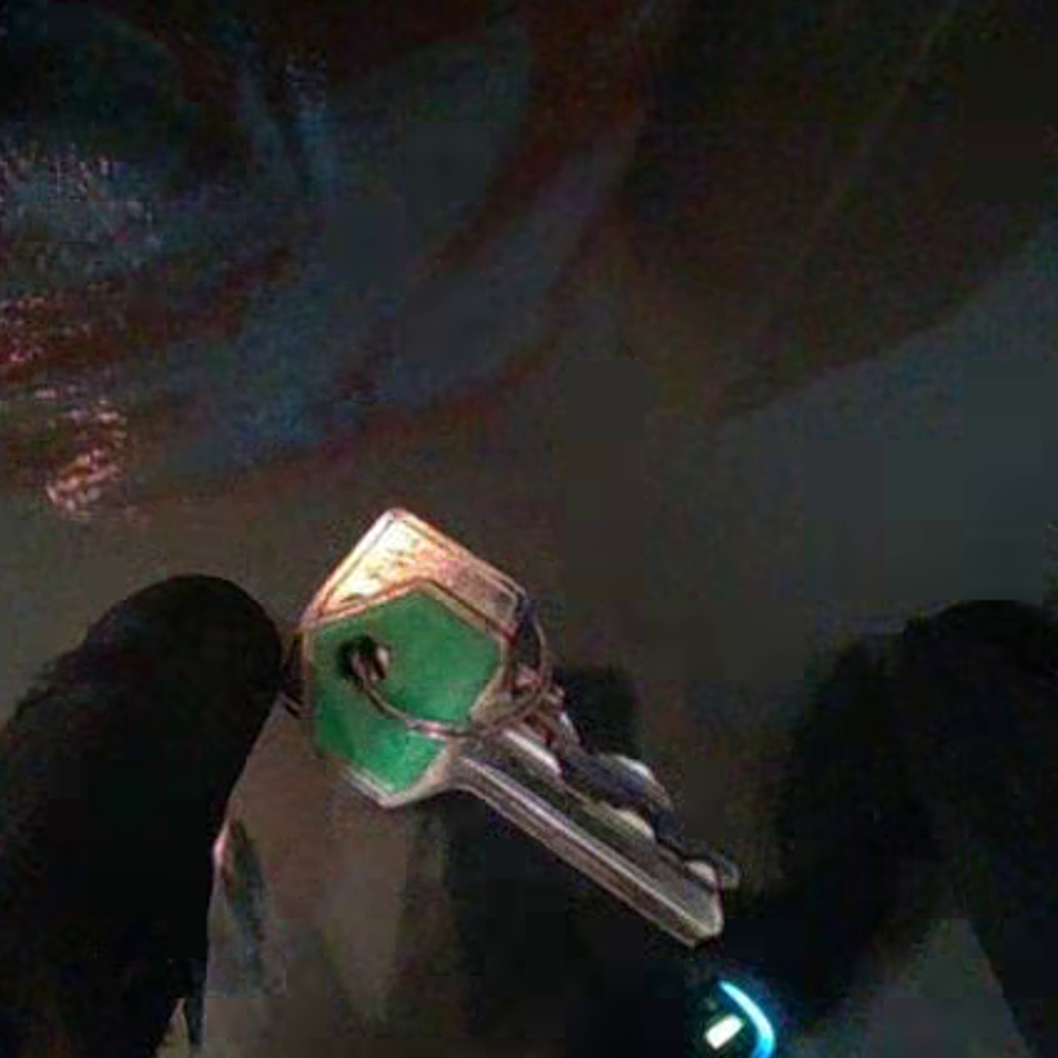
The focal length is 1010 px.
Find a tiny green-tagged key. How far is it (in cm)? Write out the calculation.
Position in the image: (431, 695)
Edge pixels: (321, 588), (720, 925)
Apparent size = sqrt((720 - 321)**2 + (925 - 588)**2) = 522 px
Physical size ~ 5.6 cm
Depth = focal length * physical size / apparent size = 1010 * 5.6 / 522 = 10.8 cm
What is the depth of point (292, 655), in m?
0.111
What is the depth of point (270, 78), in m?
0.136
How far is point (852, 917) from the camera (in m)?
0.117
